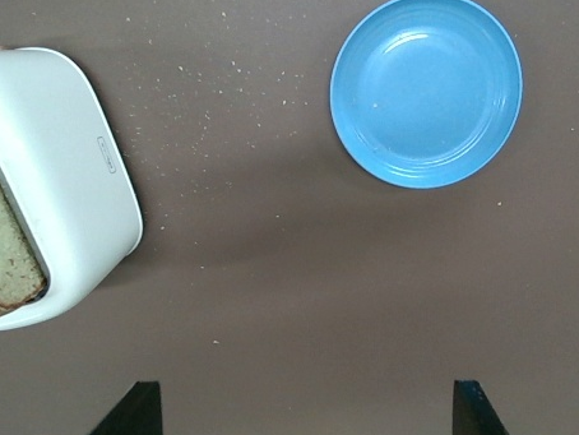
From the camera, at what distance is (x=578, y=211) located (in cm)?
54.9

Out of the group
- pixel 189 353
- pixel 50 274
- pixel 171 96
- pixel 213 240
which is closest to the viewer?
pixel 50 274

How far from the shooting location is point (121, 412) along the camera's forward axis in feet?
0.441

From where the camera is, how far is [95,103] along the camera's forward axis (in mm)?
511

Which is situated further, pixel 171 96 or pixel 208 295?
pixel 208 295

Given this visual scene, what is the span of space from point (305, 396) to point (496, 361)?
25.3cm

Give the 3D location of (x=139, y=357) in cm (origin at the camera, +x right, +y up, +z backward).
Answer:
(-18.4, -17.4, -63.8)

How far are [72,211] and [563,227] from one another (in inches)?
20.48

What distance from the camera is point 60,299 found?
16.92 inches

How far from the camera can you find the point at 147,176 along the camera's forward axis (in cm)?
55.9

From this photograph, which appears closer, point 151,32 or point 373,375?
point 151,32

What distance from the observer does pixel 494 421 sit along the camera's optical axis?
0.393 ft

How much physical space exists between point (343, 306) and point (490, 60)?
326 mm

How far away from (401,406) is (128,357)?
0.356 metres

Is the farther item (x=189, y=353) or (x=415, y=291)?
(x=189, y=353)

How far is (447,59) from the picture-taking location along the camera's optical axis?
49.1cm

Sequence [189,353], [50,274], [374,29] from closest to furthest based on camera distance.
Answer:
[50,274], [374,29], [189,353]

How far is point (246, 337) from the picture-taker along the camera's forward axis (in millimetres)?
623

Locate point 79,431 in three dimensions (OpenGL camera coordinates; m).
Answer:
(-0.272, -0.279, -0.680)

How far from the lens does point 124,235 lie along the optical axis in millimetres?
519

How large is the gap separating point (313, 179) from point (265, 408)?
31.7cm

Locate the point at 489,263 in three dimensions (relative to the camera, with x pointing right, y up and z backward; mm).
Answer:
(241, -56, -576)

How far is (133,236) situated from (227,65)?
206 millimetres
